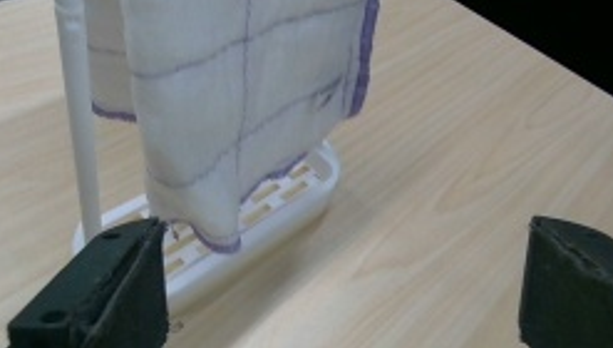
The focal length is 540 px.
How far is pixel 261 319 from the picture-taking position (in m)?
0.28

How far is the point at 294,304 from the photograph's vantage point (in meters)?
0.29

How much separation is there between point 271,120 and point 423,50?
0.30m

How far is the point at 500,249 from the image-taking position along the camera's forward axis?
1.147ft

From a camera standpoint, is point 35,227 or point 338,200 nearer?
point 35,227

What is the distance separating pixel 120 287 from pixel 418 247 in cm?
28.1

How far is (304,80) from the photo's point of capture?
9.30 inches

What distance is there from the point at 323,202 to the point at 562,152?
227 millimetres

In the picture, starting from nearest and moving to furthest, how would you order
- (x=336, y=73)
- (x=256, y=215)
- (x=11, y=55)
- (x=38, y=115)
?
(x=336, y=73) → (x=256, y=215) → (x=38, y=115) → (x=11, y=55)

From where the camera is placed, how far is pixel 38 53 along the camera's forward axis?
1.251 feet

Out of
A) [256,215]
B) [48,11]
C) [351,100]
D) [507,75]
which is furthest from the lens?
[507,75]

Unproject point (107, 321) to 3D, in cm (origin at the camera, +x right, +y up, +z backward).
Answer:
(-2.6, -1.9, -6.9)

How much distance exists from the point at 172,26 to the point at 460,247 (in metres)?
0.25

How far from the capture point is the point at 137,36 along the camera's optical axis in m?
0.16

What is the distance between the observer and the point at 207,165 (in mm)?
201

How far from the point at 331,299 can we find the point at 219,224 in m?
0.10

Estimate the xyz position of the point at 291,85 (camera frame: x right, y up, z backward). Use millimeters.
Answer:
(-6, 37, -231)

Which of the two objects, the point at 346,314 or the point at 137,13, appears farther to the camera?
the point at 346,314

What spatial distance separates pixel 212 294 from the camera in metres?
0.28

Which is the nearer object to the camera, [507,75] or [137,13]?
[137,13]

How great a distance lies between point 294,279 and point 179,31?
0.568 ft

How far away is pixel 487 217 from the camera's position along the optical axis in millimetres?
367

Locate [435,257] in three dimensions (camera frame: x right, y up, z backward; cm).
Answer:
(8.0, -5.2, -33.3)
